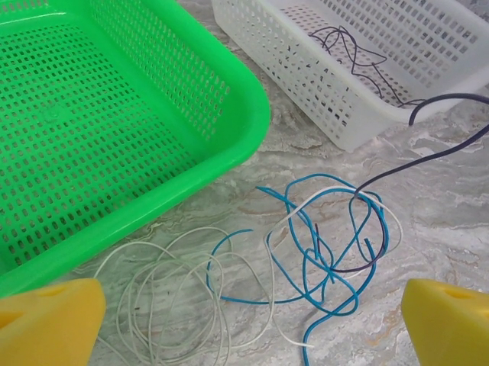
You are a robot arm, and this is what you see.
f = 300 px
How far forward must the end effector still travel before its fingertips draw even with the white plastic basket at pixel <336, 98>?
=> 234 mm
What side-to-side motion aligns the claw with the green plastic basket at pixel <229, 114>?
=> left 19 mm
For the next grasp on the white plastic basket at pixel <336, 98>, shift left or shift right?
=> right
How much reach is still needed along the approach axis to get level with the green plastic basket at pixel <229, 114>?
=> 187 mm
